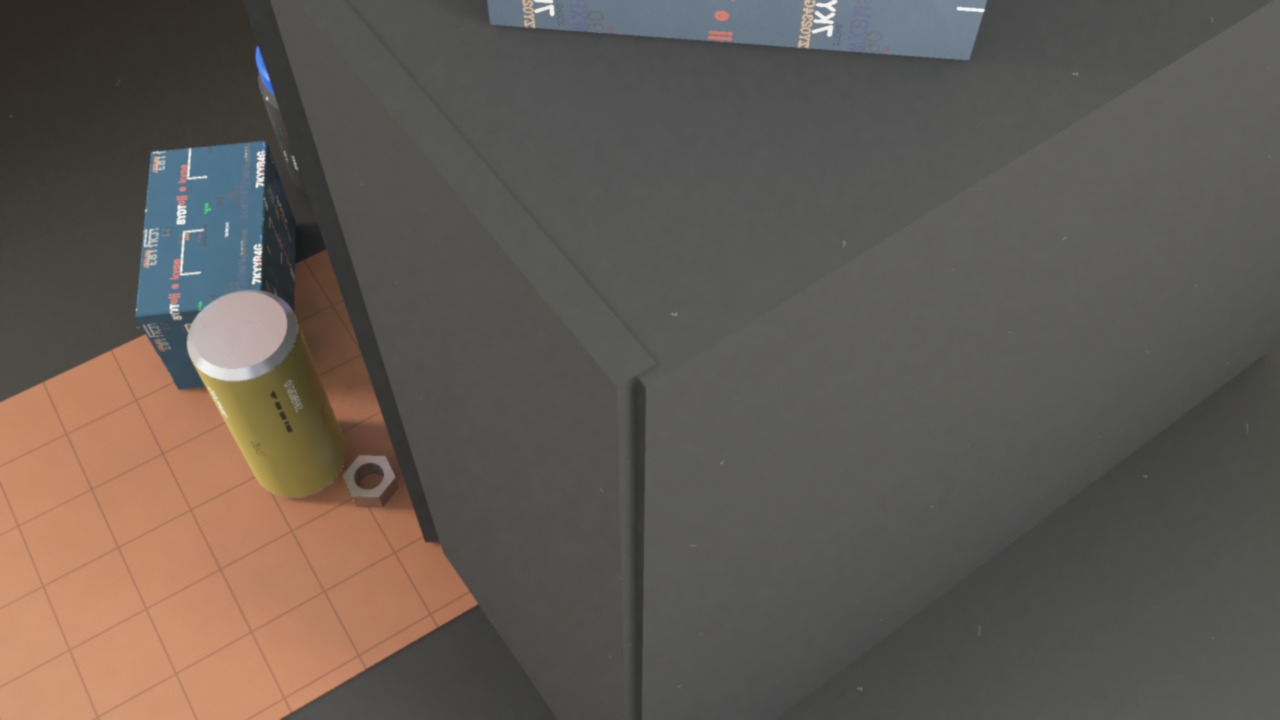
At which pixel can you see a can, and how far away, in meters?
[268, 391], 0.622 meters

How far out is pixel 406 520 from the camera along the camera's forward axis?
0.711 metres

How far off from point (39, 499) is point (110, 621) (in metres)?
0.091

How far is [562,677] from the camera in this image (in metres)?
0.565

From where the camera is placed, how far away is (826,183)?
31.0 cm

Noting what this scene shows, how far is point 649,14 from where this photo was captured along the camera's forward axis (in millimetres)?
330

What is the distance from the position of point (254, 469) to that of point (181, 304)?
0.098 metres

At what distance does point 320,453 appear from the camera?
0.691 m

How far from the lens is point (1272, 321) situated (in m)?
0.706

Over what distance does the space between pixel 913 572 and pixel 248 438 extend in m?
0.341

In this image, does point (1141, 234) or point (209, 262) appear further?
point (209, 262)

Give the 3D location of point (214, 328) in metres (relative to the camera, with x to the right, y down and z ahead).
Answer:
(-0.206, -0.015, 0.619)

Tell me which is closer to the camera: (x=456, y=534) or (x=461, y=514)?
(x=461, y=514)

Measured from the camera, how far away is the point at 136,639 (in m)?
0.674

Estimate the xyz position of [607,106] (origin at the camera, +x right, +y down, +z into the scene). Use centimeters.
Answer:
(-0.8, -6.4, 32.4)

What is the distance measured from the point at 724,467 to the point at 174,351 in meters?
0.475

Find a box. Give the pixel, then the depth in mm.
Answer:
[210,241], 717 mm

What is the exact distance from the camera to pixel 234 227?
28.45 inches

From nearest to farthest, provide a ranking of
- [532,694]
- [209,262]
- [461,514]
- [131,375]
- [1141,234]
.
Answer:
[1141,234], [461,514], [532,694], [209,262], [131,375]
